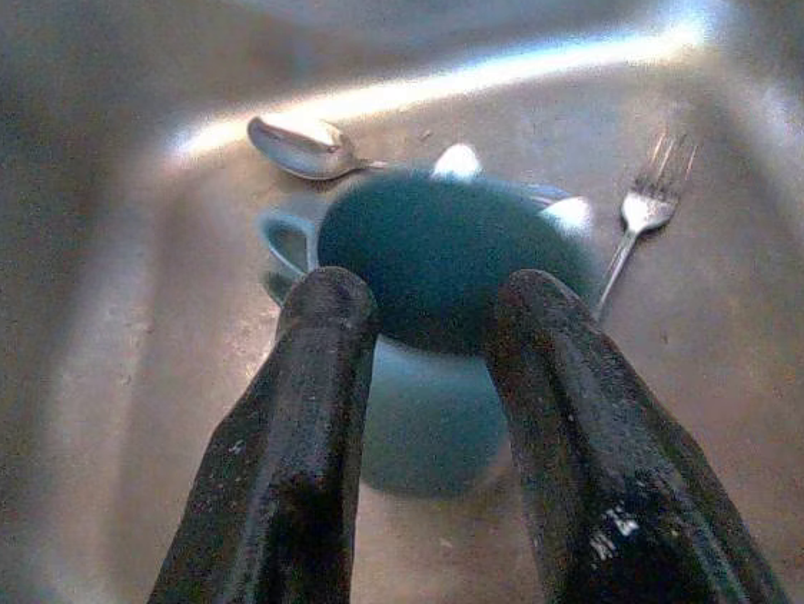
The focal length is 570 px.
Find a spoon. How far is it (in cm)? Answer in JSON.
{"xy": [312, 149], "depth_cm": 33.2}
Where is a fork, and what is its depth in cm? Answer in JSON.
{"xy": [651, 199], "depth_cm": 27.2}
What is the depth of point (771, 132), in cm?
27.0
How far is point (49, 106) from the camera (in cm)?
26.7
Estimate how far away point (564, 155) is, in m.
0.30
